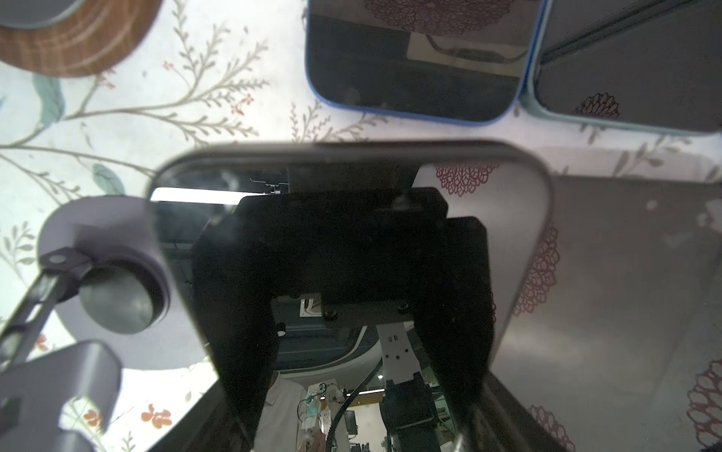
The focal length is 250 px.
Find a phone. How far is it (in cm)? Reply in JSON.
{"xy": [434, 58], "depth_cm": 8.1}
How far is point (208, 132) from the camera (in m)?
0.097
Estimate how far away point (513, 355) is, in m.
0.111
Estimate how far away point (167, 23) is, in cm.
8.8
